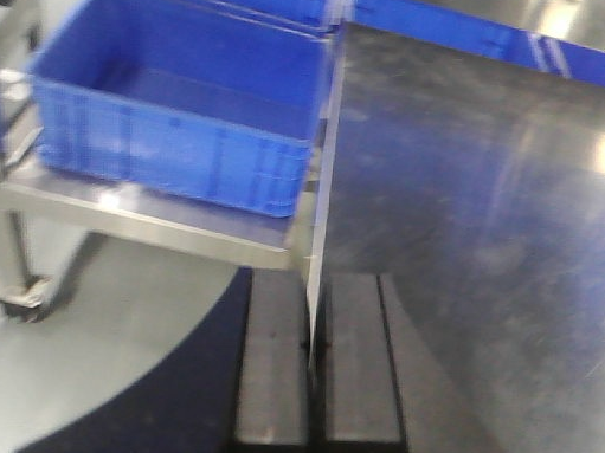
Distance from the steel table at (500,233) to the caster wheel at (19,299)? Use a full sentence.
Taking depth into account, the caster wheel at (19,299) and the steel table at (500,233) are 865 millimetres apart.
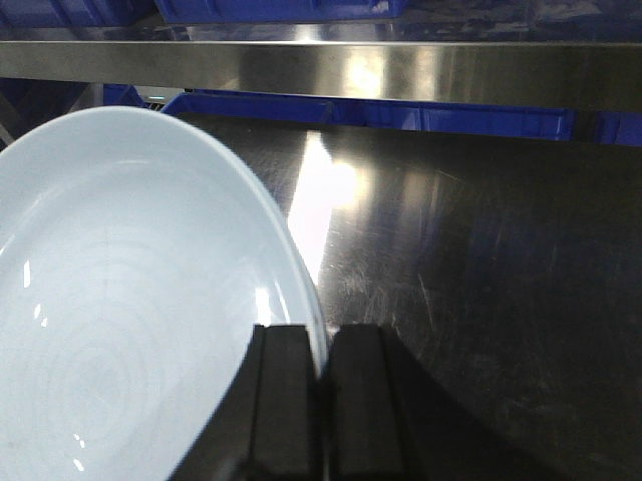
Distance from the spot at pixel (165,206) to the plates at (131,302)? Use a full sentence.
Taking depth into account, the plates at (131,302) and the spot at pixel (165,206) are 33 millimetres apart.
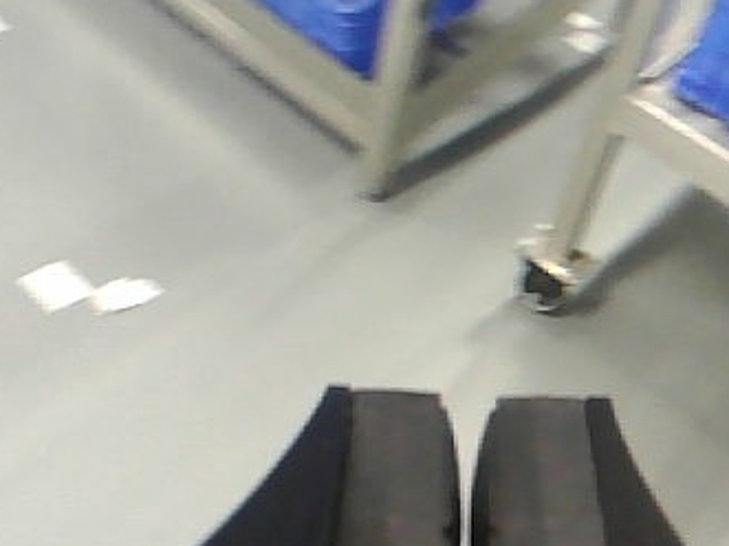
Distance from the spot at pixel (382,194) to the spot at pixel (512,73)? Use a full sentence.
Taking depth into account, the spot at pixel (512,73) and the spot at pixel (382,194) are 428 millimetres apart.
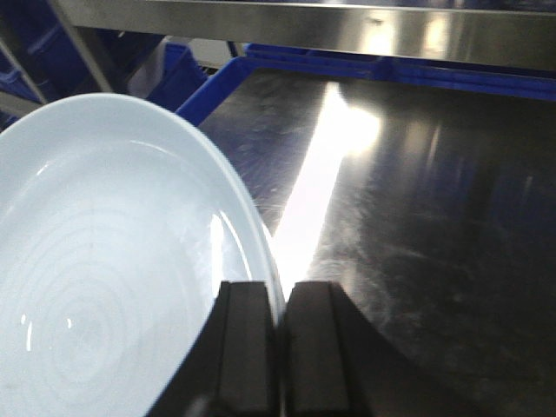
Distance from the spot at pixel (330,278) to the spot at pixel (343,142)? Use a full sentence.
Taking depth into account, the spot at pixel (343,142) and the spot at pixel (330,278) are 186 millimetres apart.
